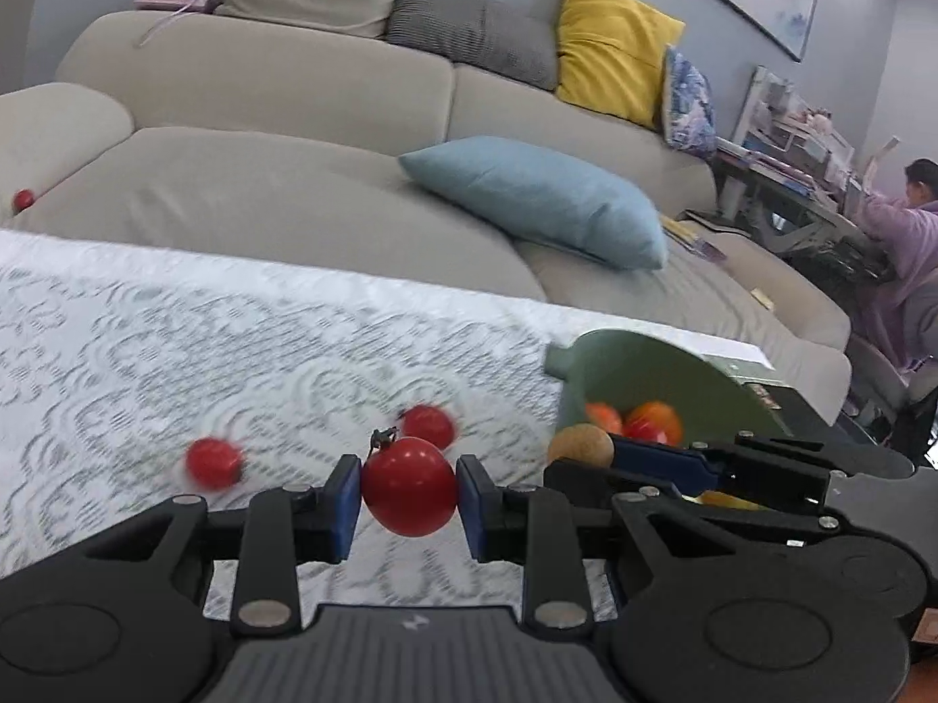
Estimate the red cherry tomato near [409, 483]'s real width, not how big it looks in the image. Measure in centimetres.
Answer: About 2.6 cm.
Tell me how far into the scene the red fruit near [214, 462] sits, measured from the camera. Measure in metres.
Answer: Somewhere near 0.238 m.
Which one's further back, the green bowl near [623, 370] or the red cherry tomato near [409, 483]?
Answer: The green bowl is the farther one.
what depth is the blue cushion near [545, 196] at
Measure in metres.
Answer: 0.738 m, roughly.
